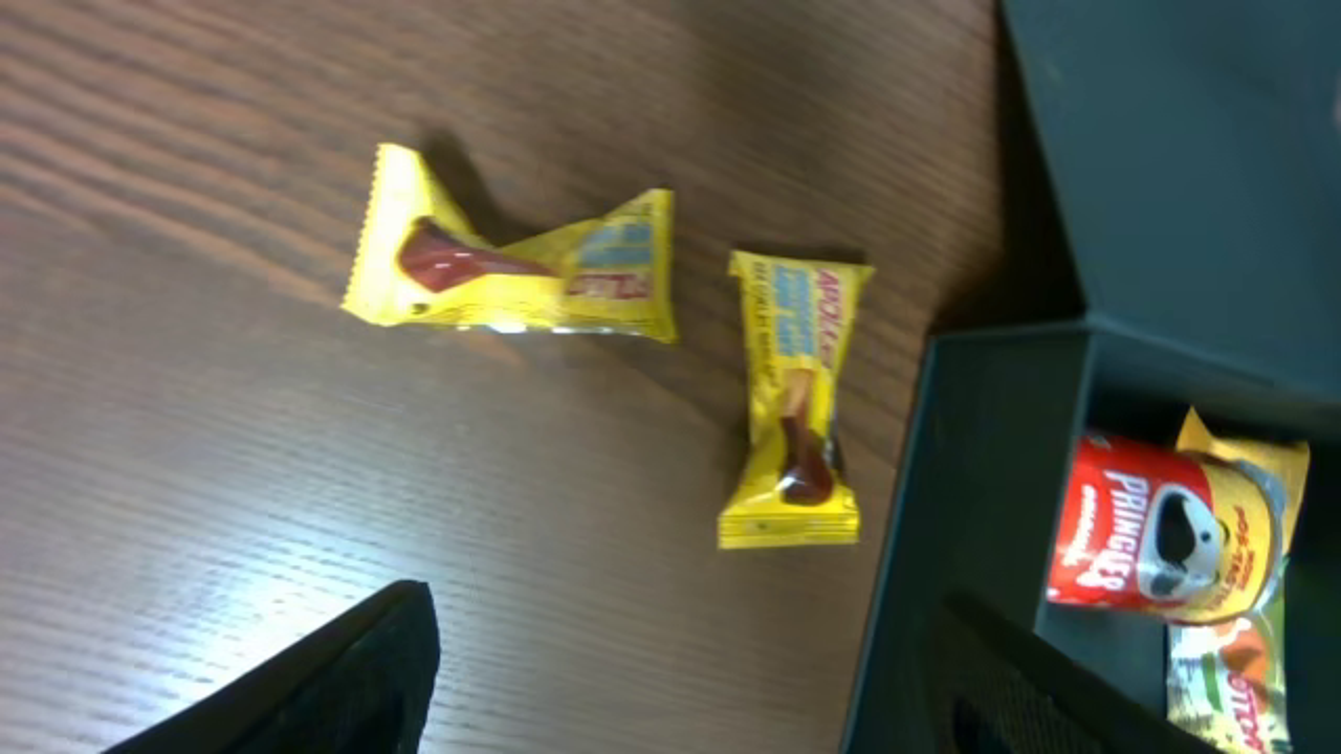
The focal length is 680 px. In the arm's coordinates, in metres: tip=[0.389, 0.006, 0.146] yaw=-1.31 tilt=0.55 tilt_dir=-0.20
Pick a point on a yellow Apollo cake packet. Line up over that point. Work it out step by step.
Yellow Apollo cake packet: pixel (793, 501)
Where the gripper would land: (558, 484)
Error right in the image ~ 0.077 m
Error up in the image ~ -0.004 m
Image right, in the arm's axes = (cos(yaw), sin(yaw)) = (cos(-1.31), sin(-1.31)) = (0.258, -0.966)
Image up, in the arm's axes = (-sin(yaw), cos(yaw)) = (0.966, 0.258)
Move = error right * image right + error up * image up = 0.077 * (0.258, -0.966) + (-0.004) * (0.966, 0.258) = (0.016, -0.075) m
Goal = tip + move = (0.389, 0.006) + (0.016, -0.075) = (0.405, -0.069) m
Distance to move = sqrt(0.016**2 + (-0.075)**2) = 0.077 m
Already lined up (within 0.02 m)? 0.077 >= 0.02, so no
